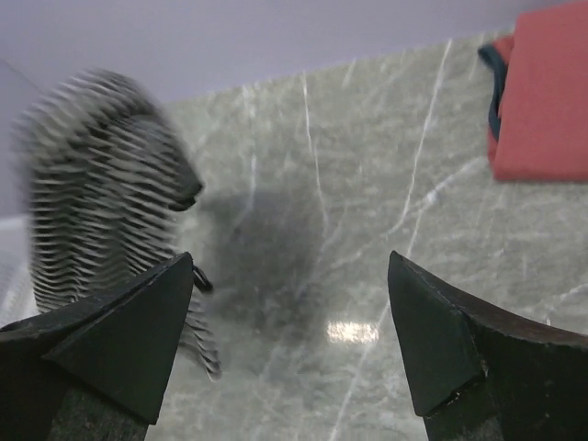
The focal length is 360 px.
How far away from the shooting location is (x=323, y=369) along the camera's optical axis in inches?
16.62

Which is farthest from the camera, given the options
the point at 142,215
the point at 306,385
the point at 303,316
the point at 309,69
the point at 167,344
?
the point at 309,69

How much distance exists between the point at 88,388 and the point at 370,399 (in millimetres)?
373

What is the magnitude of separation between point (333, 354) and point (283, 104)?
1.360 feet

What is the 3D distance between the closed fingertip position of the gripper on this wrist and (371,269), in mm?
318

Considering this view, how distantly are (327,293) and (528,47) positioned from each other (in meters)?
0.40

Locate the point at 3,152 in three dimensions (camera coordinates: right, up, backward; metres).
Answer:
(-0.596, 0.132, -0.713)

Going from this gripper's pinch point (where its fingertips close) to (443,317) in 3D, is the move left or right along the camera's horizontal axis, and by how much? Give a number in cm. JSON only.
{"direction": "right", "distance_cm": 4.1}

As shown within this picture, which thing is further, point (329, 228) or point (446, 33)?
point (446, 33)

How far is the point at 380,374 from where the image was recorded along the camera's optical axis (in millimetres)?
399

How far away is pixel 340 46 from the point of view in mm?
592

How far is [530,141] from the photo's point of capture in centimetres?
41.2

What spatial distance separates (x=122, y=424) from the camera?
9.3 centimetres

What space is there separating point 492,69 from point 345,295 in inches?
14.66

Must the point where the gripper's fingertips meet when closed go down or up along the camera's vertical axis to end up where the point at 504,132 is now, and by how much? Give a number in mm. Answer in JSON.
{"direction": "up", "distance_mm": 121}

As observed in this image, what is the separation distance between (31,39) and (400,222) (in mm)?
726

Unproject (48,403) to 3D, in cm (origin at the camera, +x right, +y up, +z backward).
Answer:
(-4.7, -3.5, -6.7)

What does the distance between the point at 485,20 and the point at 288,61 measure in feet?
1.02

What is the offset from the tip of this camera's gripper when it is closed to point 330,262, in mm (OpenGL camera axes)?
(43, -38, -325)

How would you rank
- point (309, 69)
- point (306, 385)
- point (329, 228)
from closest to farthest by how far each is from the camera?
point (306, 385) → point (329, 228) → point (309, 69)

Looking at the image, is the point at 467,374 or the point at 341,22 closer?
the point at 467,374

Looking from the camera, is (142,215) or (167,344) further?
(142,215)

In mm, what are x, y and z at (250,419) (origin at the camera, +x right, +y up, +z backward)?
(-61, -240, -429)

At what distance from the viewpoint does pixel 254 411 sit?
43.1cm

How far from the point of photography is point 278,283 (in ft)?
1.60

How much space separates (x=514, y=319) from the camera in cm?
8.3

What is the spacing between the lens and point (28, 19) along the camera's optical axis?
61.5 cm
